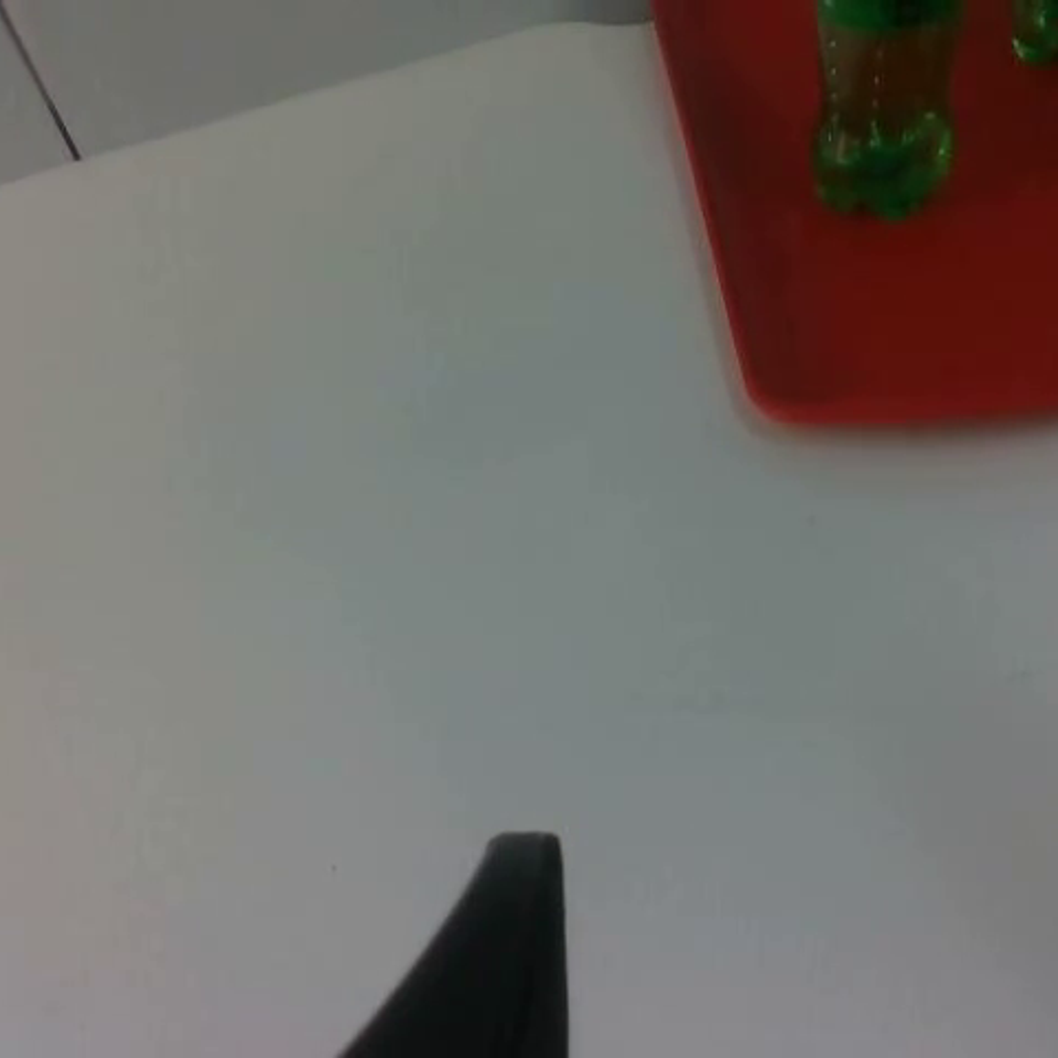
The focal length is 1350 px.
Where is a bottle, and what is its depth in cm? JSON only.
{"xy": [884, 142], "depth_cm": 58.1}
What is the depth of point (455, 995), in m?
0.087
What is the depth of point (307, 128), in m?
0.718
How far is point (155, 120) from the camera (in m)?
0.720
